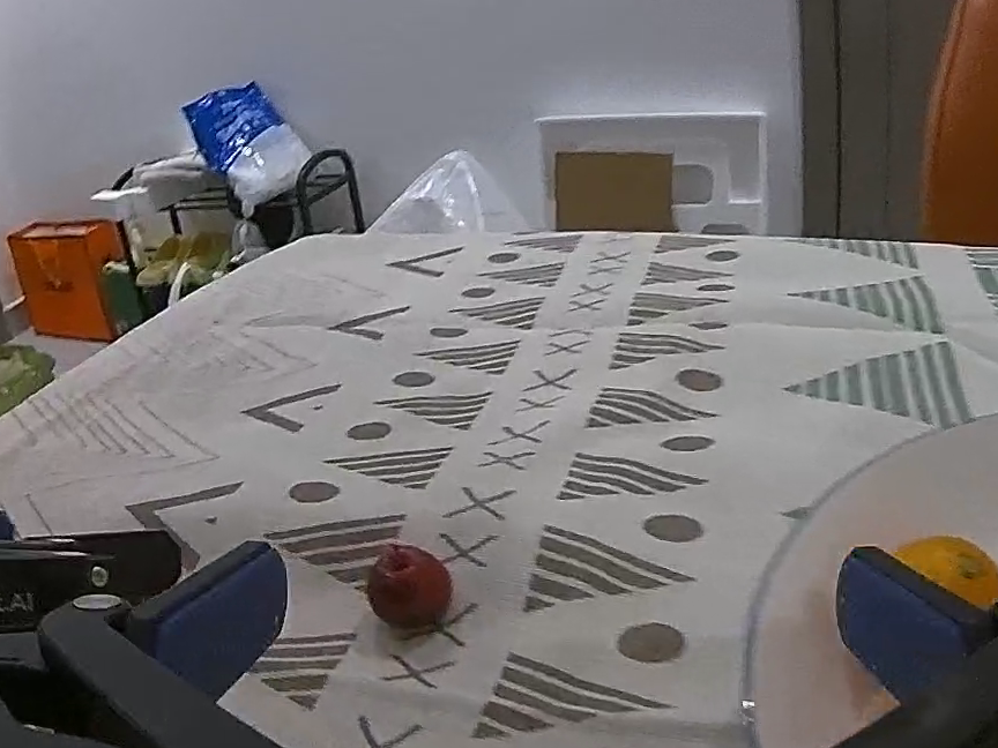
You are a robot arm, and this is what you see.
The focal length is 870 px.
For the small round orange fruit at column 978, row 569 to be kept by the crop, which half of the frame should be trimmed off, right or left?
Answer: Left
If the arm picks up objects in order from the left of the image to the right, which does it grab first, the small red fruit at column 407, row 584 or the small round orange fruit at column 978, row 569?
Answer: The small red fruit
